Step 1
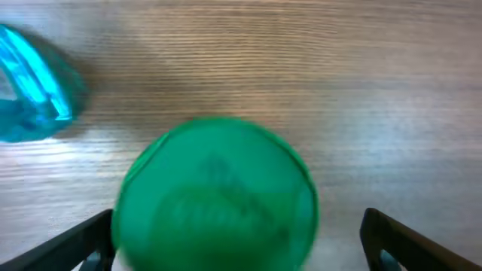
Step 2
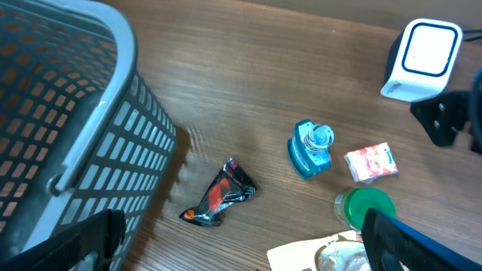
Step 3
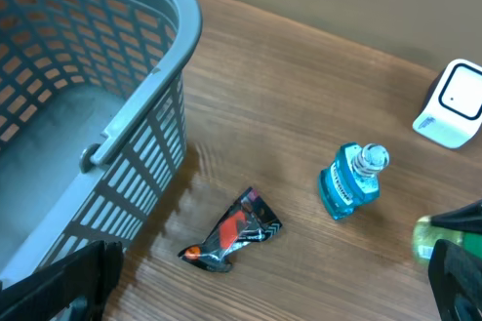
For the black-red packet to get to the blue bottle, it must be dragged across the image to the right.
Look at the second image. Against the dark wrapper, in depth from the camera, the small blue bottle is closer.
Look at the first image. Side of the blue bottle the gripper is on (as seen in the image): right
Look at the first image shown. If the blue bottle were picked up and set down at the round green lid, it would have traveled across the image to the right.
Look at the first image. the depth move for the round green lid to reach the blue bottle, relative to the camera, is farther
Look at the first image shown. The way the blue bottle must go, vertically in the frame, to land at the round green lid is down.
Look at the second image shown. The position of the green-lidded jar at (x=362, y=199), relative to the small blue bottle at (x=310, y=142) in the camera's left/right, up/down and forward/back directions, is 9.4 centimeters right, 8.5 centimeters down and 5.9 centimeters forward.
